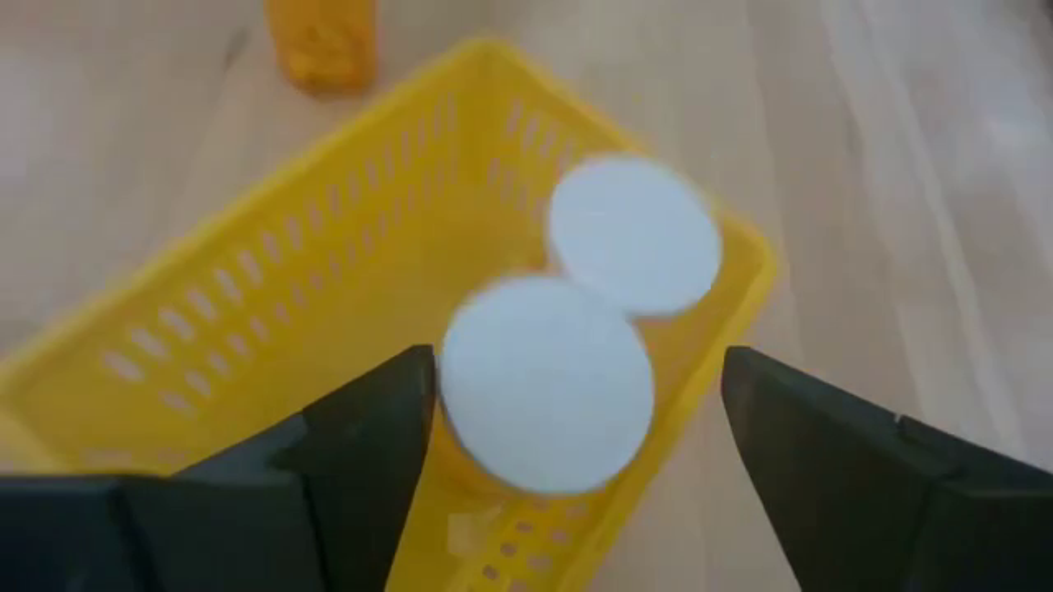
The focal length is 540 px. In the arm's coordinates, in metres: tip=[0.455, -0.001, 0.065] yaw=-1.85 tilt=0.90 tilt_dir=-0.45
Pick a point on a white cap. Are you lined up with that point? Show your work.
White cap: pixel (547, 380)
Going straight down, the gripper lands at: (579, 389)
Error right in the picture ≈ -0.008 m
Error up in the picture ≈ 0.001 m
Picture right, in the arm's axes = (cos(yaw), sin(yaw)) = (cos(-1.85), sin(-1.85)) = (-0.276, -0.961)
Picture up, in the arm's axes = (-sin(yaw), cos(yaw)) = (0.961, -0.276)
Move = error right · picture right + error up · picture up = -0.008 · (-0.276, -0.961) + 0.001 · (0.961, -0.276) = (0.003, 0.007) m
New position = tip + move = (0.455, -0.001) + (0.003, 0.007) = (0.458, 0.006) m
Distance to move = √(0.003² + 0.007²) = 0.008 m
Lined up (within 0.02 m)? 0.008 < 0.02, so yes
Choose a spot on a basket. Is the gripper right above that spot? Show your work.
Basket: pixel (323, 278)
Going straight down, the gripper lands at: (579, 389)
Error right in the picture ≈ -0.064 m
Error up in the picture ≈ 0.047 m
Picture right, in the arm's axes = (cos(yaw), sin(yaw)) = (cos(-1.85), sin(-1.85)) = (-0.276, -0.961)
Picture up, in the arm's axes = (-sin(yaw), cos(yaw)) = (0.961, -0.276)
Move = error right · picture right + error up · picture up = -0.064 · (-0.276, -0.961) + 0.047 · (0.961, -0.276) = (0.063, 0.049) m
New position = tip + move = (0.455, -0.001) + (0.063, 0.049) = (0.518, 0.048) m
Distance to move = √(0.063² + 0.049²) = 0.080 m
Lined up (within 0.02 m)? 0.080 ≥ 0.02, so no
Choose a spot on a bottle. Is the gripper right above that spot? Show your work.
Bottle: pixel (323, 30)
Going straight down, the gripper lands at: (579, 389)
Error right in the picture ≈ -0.079 m
Error up in the picture ≈ 0.139 m
Picture right, in the arm's axes = (cos(yaw), sin(yaw)) = (cos(-1.85), sin(-1.85)) = (-0.276, -0.961)
Picture up, in the arm's axes = (-sin(yaw), cos(yaw)) = (0.961, -0.276)
Move = error right · picture right + error up · picture up = -0.079 · (-0.276, -0.961) + 0.139 · (0.961, -0.276) = (0.155, 0.038) m
New position = tip + move = (0.455, -0.001) + (0.155, 0.038) = (0.610, 0.037) m
Distance to move = √(0.155² + 0.038²) = 0.160 m
Lined up (within 0.02 m)? 0.160 ≥ 0.02, so no
